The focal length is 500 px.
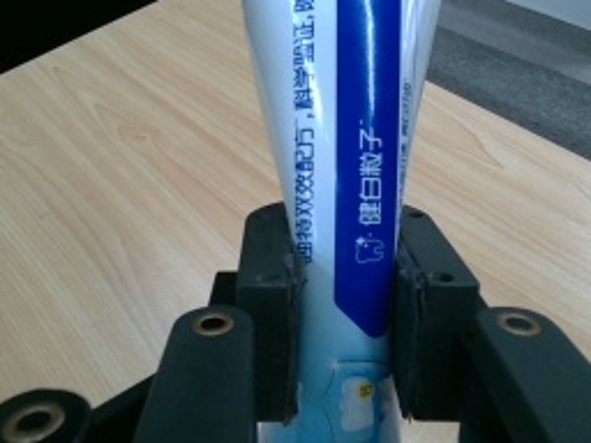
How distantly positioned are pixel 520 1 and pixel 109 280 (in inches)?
61.88

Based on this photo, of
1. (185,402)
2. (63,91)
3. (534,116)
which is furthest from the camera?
(534,116)

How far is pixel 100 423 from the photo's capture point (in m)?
0.062

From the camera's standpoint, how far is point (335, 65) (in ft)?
0.250

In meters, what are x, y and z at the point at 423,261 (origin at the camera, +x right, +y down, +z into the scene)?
(0.020, 0.006, 0.080)

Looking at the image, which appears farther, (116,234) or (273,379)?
(116,234)

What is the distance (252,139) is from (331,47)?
0.301 meters

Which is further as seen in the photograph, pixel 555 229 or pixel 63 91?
pixel 63 91

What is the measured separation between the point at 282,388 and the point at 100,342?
227 millimetres

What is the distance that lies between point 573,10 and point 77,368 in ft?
5.172

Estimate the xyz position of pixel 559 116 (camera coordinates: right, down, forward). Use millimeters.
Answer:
(677, -269, 1283)

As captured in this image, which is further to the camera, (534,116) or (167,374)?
(534,116)

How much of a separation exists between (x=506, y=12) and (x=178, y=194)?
4.899 feet

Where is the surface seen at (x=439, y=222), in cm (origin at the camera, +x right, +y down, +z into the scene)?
(9.1, 0.1, 31.7)

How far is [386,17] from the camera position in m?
0.075

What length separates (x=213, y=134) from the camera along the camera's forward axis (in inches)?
14.83

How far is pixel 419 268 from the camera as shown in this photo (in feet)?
0.261

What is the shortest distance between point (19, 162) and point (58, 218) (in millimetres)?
72

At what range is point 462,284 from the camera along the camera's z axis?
0.074 metres

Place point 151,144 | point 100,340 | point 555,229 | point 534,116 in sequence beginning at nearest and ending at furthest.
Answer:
point 100,340
point 555,229
point 151,144
point 534,116

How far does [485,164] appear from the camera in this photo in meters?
0.345

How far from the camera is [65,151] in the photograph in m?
0.373

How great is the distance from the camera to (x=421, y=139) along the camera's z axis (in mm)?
364
